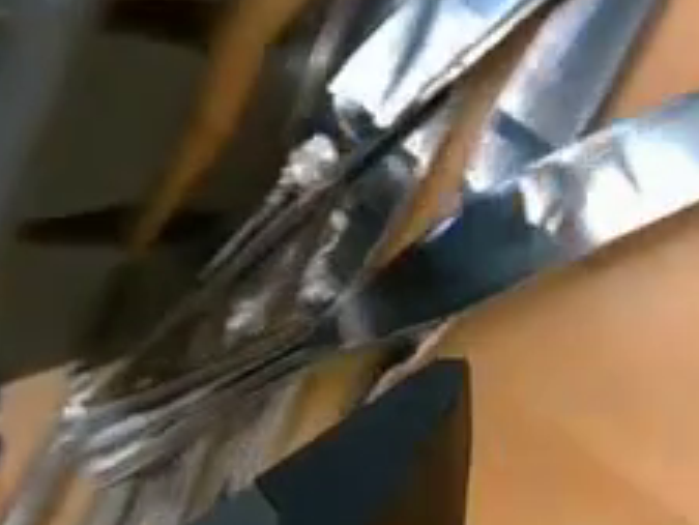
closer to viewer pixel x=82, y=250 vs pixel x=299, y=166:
pixel x=299, y=166
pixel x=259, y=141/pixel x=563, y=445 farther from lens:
pixel x=259, y=141
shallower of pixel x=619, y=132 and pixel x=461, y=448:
pixel x=461, y=448
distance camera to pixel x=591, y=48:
16.7 centimetres
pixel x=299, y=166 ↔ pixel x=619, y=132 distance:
8.4 centimetres
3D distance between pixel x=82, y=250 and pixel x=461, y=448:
18.6 centimetres
